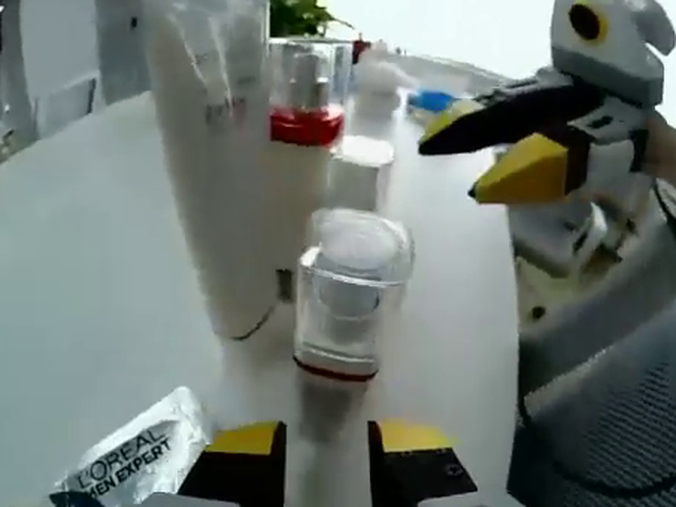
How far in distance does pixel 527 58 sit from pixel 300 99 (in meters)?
2.401

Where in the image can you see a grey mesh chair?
(643, 427)

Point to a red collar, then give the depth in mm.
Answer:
(305, 126), 129 mm

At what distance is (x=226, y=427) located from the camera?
141 millimetres

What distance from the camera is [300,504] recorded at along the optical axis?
0.115 metres

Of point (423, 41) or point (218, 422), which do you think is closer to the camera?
point (218, 422)

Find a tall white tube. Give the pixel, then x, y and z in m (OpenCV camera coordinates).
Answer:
(211,143), at (-0.039, -0.035, 0.089)

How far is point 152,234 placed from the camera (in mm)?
259

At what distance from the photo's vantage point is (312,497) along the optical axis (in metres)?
0.118

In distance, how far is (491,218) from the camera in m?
0.347

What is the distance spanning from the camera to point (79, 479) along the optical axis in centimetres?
9.3

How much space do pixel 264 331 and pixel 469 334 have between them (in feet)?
0.470

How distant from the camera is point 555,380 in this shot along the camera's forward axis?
6.74 inches

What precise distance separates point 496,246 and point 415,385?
194 mm

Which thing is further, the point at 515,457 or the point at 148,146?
the point at 148,146

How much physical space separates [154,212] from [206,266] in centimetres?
22.1

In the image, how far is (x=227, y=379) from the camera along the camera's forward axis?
0.163 m

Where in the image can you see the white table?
(32,307)

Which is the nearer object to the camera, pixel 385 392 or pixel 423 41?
pixel 385 392

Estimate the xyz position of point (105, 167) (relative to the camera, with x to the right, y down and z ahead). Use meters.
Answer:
(-0.352, -0.144, 0.377)

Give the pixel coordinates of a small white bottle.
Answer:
[360,166]

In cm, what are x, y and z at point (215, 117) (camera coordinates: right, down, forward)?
(-3.7, -4.3, 8.7)
